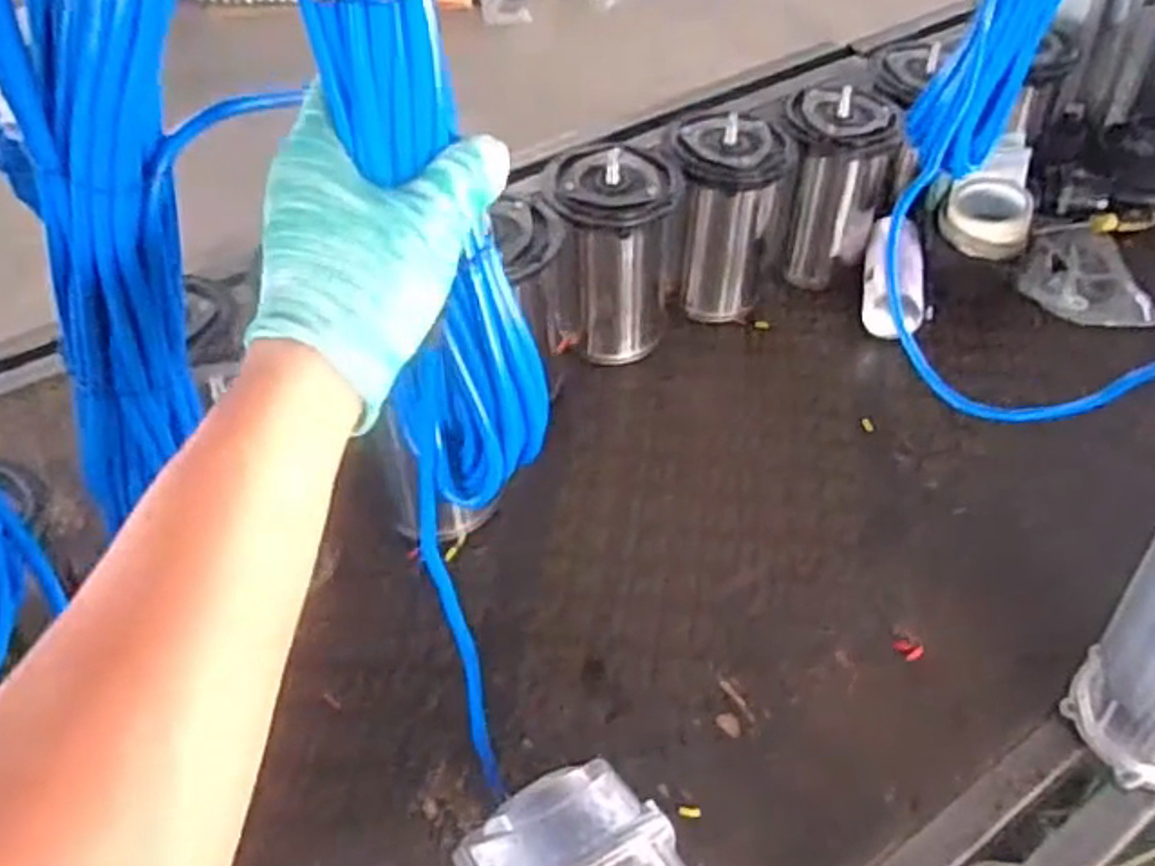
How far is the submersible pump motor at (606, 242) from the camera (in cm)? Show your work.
Endpoints: (604, 145), (641, 361)
Real size ≈ 23.9 cm
Size in pixels = √((641 - 604)² + (361 - 145)²) = 219 px
Focal length ≈ 1040 px
Distance = focal length × real size / size in pixels = 1040 × 23.9 / 219 = 113.5 cm
